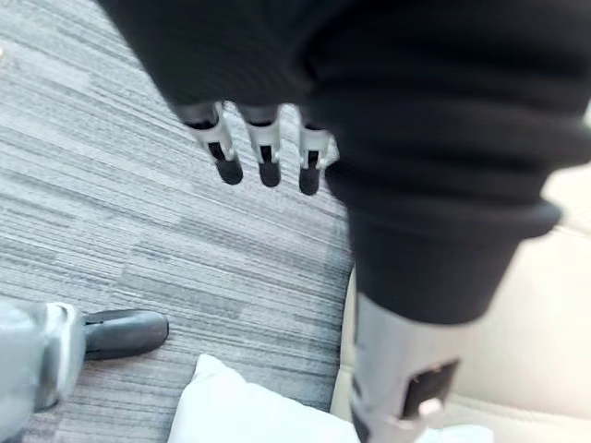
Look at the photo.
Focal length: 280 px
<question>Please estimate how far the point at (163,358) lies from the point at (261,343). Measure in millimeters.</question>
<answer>About 163 mm.</answer>
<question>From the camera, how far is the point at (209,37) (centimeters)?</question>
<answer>About 6.0 cm.</answer>
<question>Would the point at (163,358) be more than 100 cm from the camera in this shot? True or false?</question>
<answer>False.</answer>
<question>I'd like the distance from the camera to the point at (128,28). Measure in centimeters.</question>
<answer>About 6.2 cm.</answer>
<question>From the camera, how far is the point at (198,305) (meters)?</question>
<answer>About 0.475 m.</answer>
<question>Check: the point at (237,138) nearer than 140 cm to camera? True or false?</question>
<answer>True.</answer>
